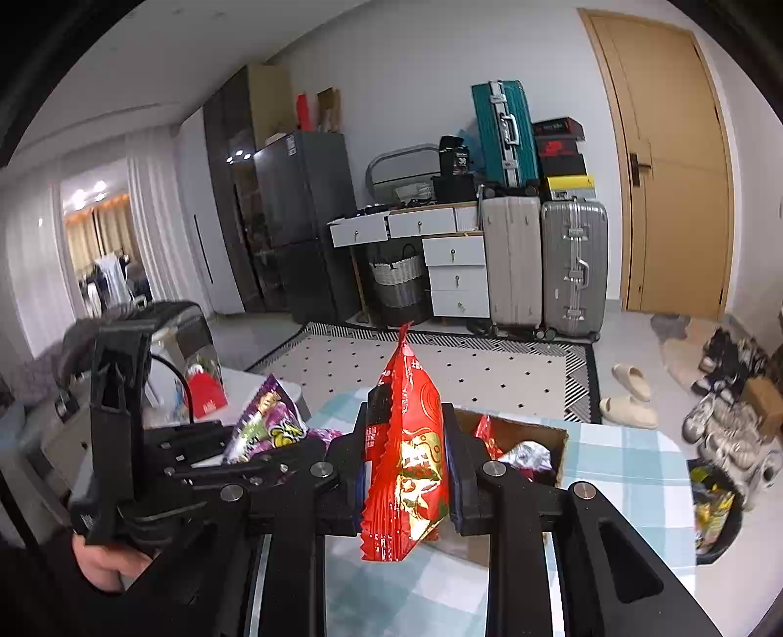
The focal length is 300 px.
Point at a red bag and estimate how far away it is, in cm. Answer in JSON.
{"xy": [406, 502], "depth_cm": 7.7}
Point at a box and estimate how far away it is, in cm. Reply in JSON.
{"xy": [509, 432], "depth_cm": 39.9}
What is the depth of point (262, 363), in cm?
212.5
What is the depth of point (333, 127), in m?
2.08
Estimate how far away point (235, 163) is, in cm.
228.2
